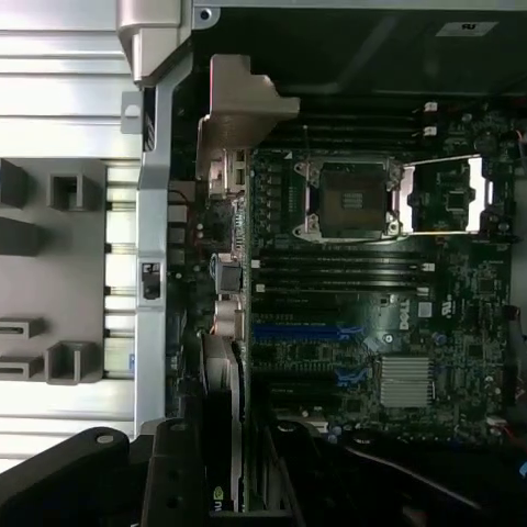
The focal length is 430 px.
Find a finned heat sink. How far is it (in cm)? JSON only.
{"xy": [405, 382], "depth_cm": 37.5}
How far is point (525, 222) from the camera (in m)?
0.380
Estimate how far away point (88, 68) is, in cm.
39.8
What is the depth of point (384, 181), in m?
0.374
